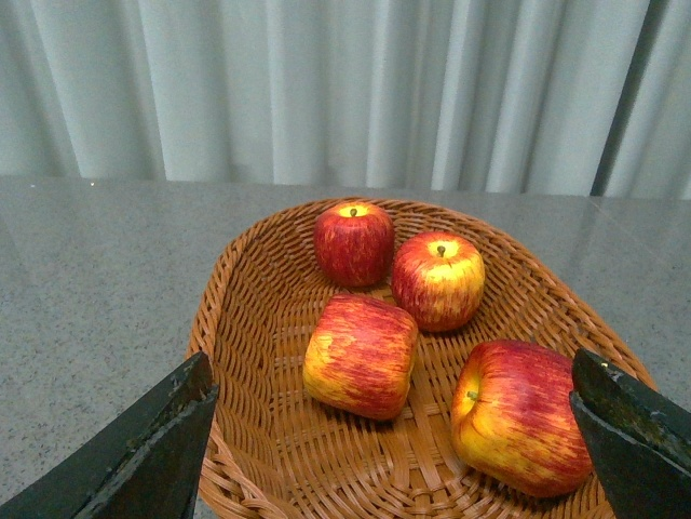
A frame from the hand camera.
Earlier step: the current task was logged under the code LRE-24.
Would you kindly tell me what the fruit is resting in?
The fruit is resting in a woven basket.
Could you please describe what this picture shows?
Four red and yellow apples lie in a round woven basket on a grey speckled surface, with a pale curtain behind and dark gripper fingers at the lower edges.
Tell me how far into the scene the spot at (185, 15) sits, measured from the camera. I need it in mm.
approx. 556 mm
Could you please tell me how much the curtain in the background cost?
I'm sorry, but I can't tell its price from the photo.
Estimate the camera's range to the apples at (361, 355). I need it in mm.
approx. 223 mm
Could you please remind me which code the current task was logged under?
The task was logged under the code LRE-24.
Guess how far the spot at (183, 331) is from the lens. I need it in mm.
approx. 349 mm
